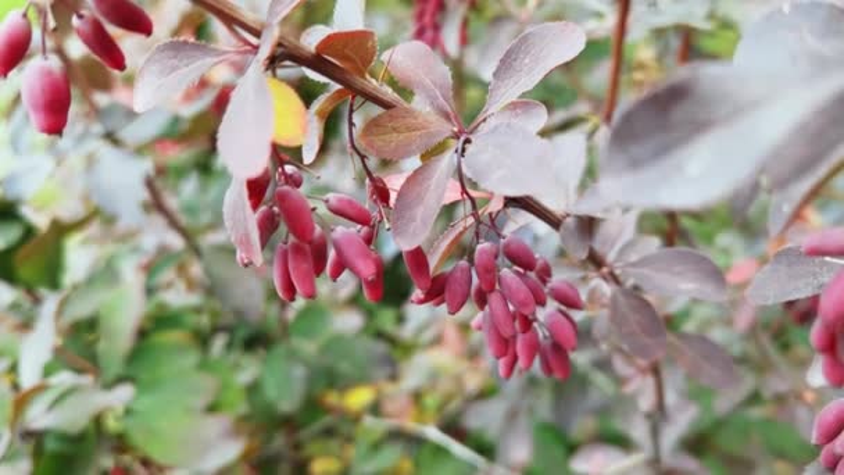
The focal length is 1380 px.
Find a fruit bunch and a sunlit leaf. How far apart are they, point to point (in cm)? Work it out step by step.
Fruit bunch: pixel (507, 303), depth: about 29.7 cm
Sunlit leaf: pixel (403, 132), depth: about 28.6 cm
Difference across the image: about 4.2 cm
Depth difference = 29.7 - 28.6 = 1.1 cm
Straight-line distance = sqrt(difference across the image^2 + depth difference^2) = sqrt(4.2^2 + 1.1^2) = 4.3 cm
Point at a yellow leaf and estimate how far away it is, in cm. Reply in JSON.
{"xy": [288, 114], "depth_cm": 26.1}
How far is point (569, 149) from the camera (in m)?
0.358
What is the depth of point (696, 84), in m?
0.203
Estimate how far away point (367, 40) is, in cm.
27.3
